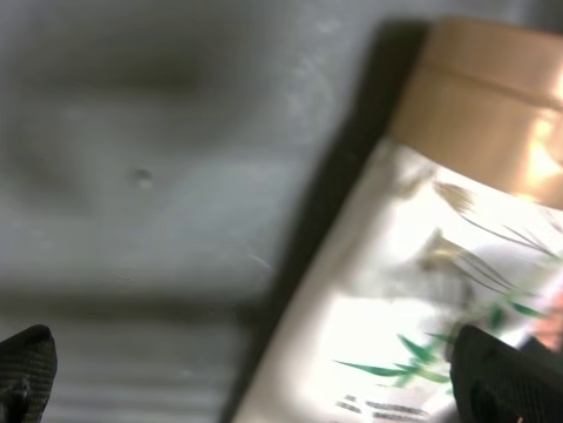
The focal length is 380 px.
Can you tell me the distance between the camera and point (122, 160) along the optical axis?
4.48 inches

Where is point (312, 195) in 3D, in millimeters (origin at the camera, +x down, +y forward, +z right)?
(-5, 121, 9)

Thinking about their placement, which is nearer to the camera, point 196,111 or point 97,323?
point 196,111

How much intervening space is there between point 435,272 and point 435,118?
33mm

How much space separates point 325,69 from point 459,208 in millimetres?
53

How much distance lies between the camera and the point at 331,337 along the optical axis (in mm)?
101

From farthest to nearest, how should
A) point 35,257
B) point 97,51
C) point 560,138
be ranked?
1. point 35,257
2. point 97,51
3. point 560,138

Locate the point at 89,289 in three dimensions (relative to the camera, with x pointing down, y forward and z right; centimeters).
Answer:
(2.8, 13.0, -6.9)

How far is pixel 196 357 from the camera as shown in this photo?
0.146 metres

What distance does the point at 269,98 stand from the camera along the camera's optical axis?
109 mm

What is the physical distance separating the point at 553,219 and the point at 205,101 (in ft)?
0.285

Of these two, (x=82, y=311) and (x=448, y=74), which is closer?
(x=448, y=74)

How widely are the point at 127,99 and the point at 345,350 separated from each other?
9.3 cm

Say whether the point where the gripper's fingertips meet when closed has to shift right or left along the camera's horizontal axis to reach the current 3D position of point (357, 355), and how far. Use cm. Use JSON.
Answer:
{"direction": "right", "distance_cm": 2.9}

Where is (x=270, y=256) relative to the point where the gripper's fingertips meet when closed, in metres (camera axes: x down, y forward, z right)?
(-0.019, 0.035, 0.005)

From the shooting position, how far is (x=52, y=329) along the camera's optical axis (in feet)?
0.447

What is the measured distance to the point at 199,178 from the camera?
11.7 cm

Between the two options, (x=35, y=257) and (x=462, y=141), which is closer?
(x=462, y=141)

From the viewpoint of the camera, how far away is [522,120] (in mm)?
73

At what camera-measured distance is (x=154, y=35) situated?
0.102 meters

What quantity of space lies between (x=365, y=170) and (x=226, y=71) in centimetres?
5.0

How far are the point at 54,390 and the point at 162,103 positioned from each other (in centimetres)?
12.7

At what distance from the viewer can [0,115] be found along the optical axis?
10.6 cm

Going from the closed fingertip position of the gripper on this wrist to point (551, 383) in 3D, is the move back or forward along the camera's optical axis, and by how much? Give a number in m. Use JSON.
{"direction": "back", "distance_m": 0.027}

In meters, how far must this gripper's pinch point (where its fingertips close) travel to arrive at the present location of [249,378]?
0.065

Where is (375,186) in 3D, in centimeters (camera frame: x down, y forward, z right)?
(-0.6, 9.0, 2.1)

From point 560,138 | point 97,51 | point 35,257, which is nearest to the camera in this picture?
point 560,138
